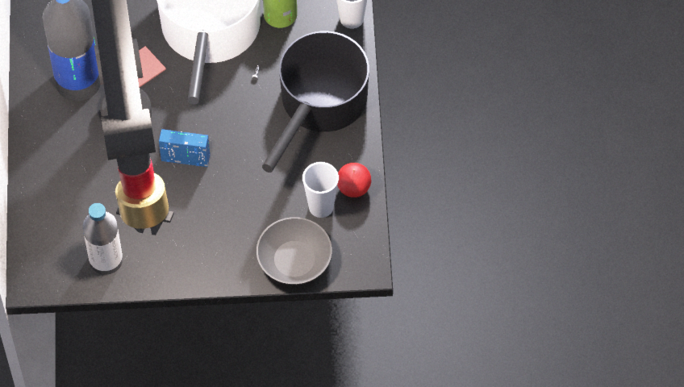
Query: What is the Euclidean distance between the bottle near 102,240 and the bowl near 294,250? No need to be exact. Reply in plain English.
Result: Approximately 37 cm.
Query: How far does the bottle near 102,240 lie from the point of view of this shot? No need to be exact. Reply in plain English.
Result: Estimated at 453 cm.
Query: Range to point 46,54? No need to be exact. Reply in plain English.
Result: Depth: 488 cm.
Query: Of the bowl near 294,250 and point 387,57, which has the smaller depth? Reply in plain English.
Result: The bowl near 294,250, by the look of it.
Query: Let me know the depth of the pot near 320,86. No need to be exact. Reply in plain English.
Result: 484 cm or so.
Query: Find the depth of the cup near 320,188. No need to be exact. Reply in plain English.
Result: The depth is 470 cm.
